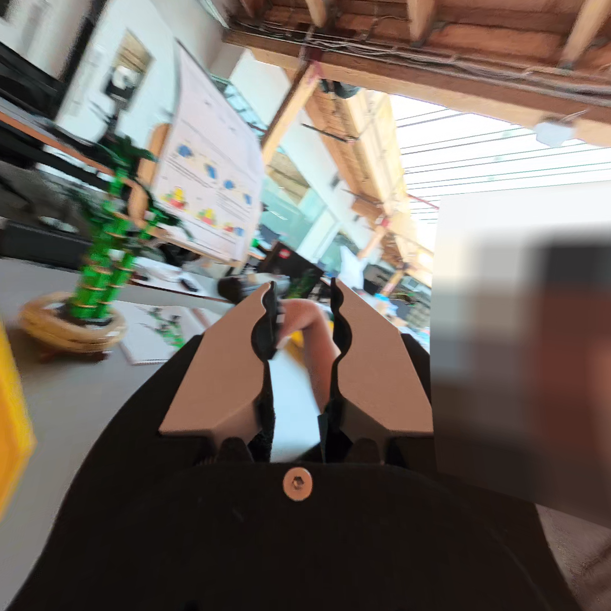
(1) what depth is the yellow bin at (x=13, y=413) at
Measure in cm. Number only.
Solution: 15.1
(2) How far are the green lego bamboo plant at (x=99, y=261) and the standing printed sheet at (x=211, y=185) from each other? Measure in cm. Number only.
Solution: 42.6
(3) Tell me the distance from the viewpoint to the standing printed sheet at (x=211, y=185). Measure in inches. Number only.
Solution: 25.1
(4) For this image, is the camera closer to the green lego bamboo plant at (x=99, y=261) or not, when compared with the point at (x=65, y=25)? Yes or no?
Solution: yes
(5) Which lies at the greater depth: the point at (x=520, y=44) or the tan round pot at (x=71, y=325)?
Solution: point at (x=520, y=44)
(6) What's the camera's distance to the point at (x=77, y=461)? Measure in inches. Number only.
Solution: 9.3
